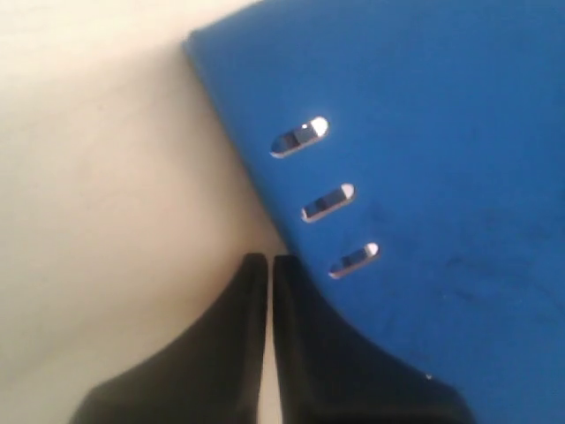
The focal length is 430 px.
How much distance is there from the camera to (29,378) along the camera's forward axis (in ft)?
0.294

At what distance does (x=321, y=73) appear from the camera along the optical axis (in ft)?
0.381

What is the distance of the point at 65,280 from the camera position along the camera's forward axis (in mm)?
95

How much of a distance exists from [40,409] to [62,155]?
0.174ft

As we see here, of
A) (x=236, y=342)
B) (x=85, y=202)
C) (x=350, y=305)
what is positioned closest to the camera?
(x=236, y=342)

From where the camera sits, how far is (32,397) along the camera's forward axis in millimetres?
90

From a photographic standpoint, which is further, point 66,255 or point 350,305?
point 350,305

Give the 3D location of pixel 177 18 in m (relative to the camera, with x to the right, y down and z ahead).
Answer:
(-0.027, -0.045, 0.113)

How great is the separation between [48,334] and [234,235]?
5.0cm

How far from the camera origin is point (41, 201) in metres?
0.093

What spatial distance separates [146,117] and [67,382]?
0.204 feet

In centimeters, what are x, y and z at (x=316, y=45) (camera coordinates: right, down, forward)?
(0.9, -3.9, 11.5)

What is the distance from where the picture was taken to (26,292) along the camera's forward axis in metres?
0.090

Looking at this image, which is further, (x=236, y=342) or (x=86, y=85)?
(x=86, y=85)

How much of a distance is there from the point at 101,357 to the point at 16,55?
0.222ft

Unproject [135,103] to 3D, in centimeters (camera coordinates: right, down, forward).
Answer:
(-3.5, -2.2, 10.6)

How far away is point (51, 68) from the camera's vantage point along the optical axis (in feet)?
0.312

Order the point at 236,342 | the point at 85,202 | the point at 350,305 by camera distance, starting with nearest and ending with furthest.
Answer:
the point at 236,342 → the point at 85,202 → the point at 350,305

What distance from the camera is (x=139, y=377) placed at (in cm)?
5.9

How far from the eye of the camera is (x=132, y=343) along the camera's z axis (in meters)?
0.104

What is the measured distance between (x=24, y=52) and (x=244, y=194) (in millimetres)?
62

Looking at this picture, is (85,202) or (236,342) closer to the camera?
(236,342)

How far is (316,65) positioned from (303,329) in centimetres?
6.9
